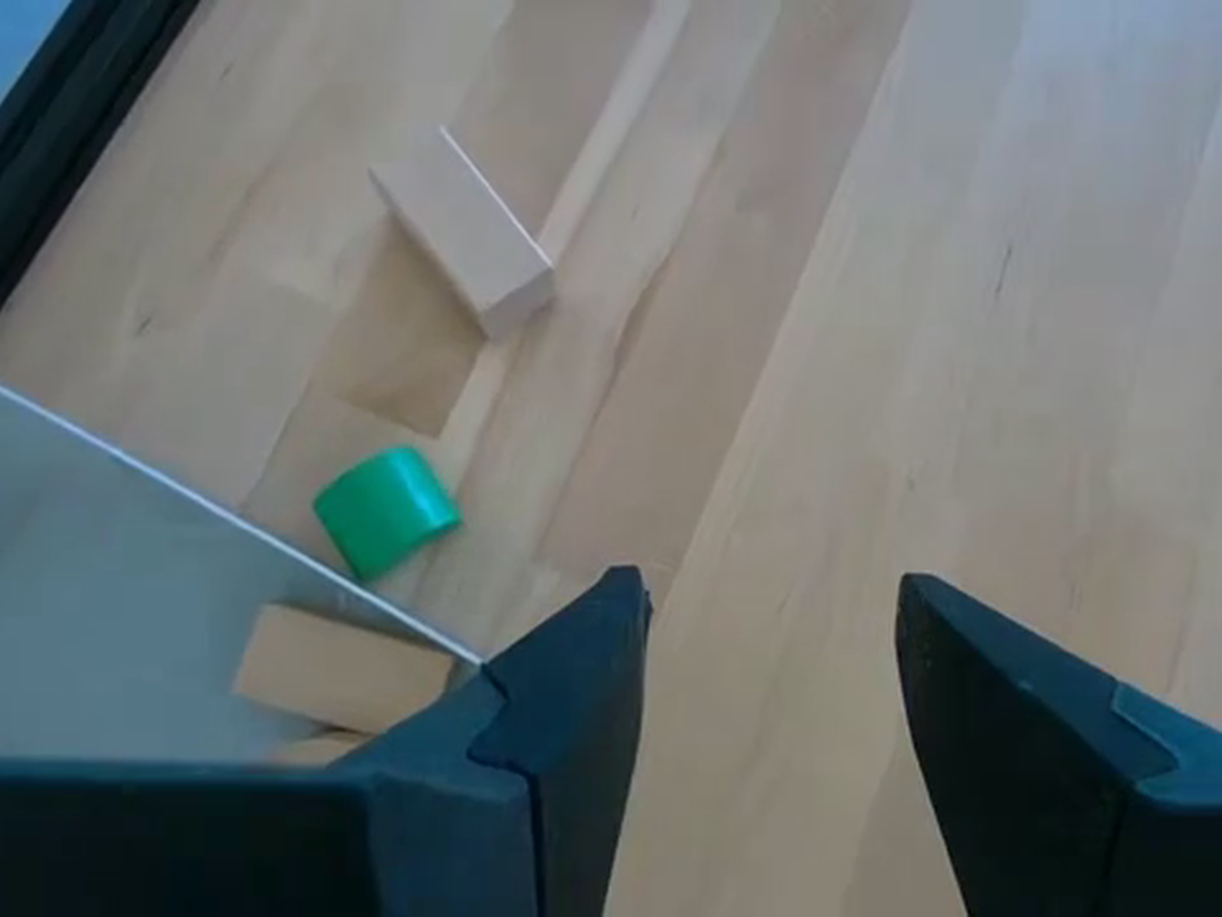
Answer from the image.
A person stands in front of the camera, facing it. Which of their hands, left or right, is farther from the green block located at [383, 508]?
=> left
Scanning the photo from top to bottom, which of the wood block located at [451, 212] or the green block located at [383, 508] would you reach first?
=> the wood block
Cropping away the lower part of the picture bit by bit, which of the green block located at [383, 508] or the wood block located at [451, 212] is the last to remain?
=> the wood block
